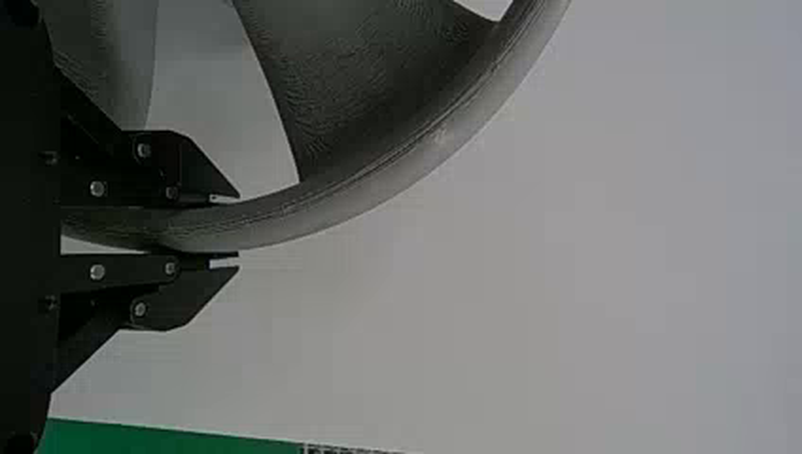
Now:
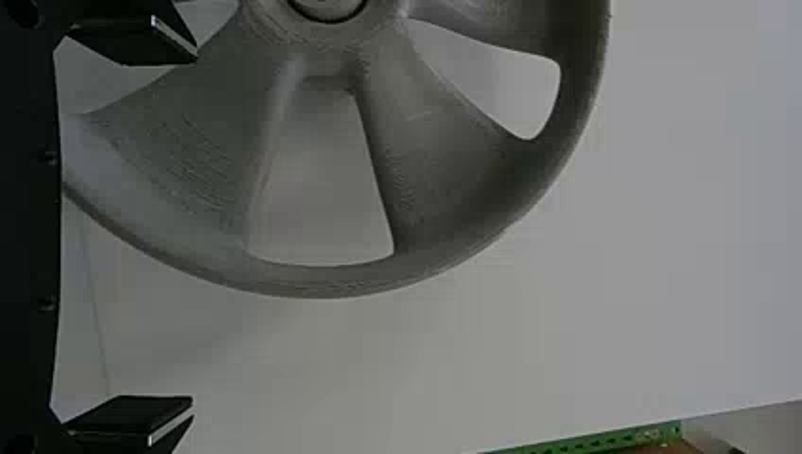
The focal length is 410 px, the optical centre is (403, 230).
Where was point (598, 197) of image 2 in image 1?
[537, 199]
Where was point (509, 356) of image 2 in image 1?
[397, 353]
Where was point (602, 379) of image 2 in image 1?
[497, 405]
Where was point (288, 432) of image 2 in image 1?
[150, 373]
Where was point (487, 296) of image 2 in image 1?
[385, 281]
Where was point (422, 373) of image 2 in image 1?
[299, 347]
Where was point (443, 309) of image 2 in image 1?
[335, 284]
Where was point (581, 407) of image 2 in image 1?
[466, 430]
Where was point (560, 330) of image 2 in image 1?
[460, 338]
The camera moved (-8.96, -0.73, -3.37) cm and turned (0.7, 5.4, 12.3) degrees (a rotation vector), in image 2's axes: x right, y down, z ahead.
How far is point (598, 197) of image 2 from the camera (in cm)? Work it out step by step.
Same point in image 1: (537, 199)
Lens distortion: small
With the camera's turn undone = (537, 199) rotated by (-0.7, -5.4, -12.3) degrees = (487, 182)
Disparity in x = 487 - 598 = -111 px
Pixels from centre = 487 - 403 = 84 px
Depth = (focal length · move right - pixels from centre · move ahead) / disparity = (410 · (-8.96) - 84 · (-3.37)) / (-111) = (-3673.6 - (-283.08)) / (-111) = -3390.52 / (-111) = 30.5 cm
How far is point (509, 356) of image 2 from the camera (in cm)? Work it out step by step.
Same point in image 1: (397, 353)
Lens distortion: small
With the camera's turn undone = (397, 353) rotated by (-0.7, -5.4, -12.3) degrees = (386, 361)
Disparity in x = 386 - 509 = -123 px
Pixels from centre = 386 - 403 = -17 px
Depth = (focal length · move right - pixels from centre · move ahead) / disparity = (410 · (-8.96) - (-17) · (-3.37)) / (-123) = (-3673.6 - 57.29) / (-123) = -3730.89 / (-123) = 30.3 cm
